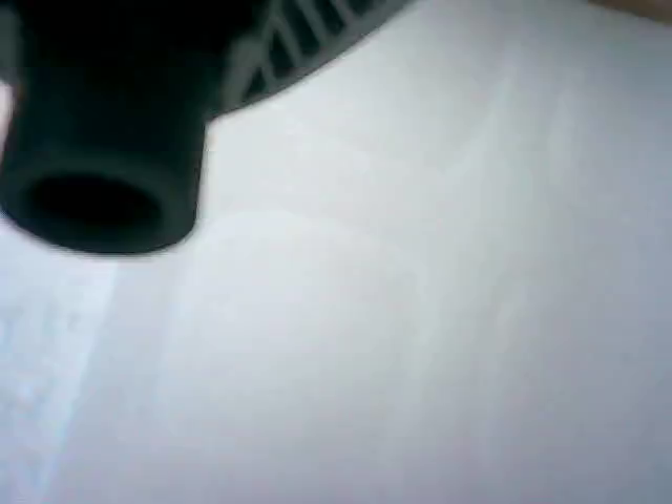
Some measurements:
1. Need depth of pixel (x=669, y=150) from the camera.
243 mm.
